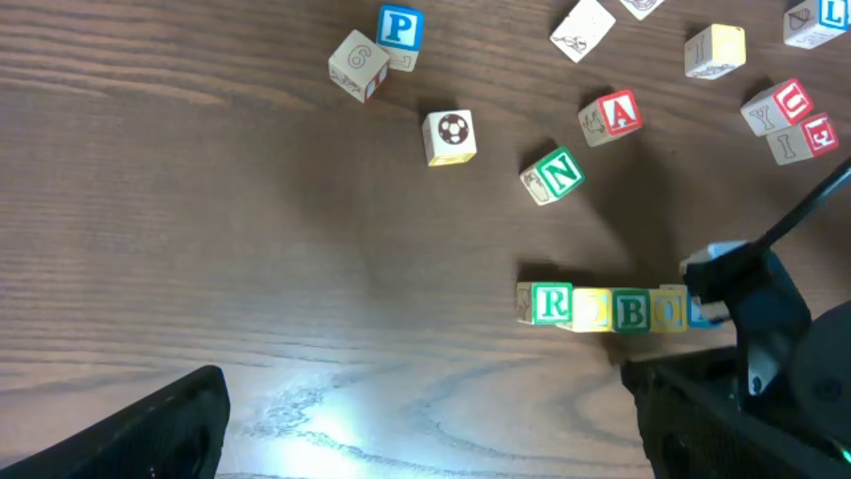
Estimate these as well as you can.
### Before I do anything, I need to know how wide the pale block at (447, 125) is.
approximately 3.4cm

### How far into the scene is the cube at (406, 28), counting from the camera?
approximately 29.5cm

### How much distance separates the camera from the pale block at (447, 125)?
approximately 29.4cm

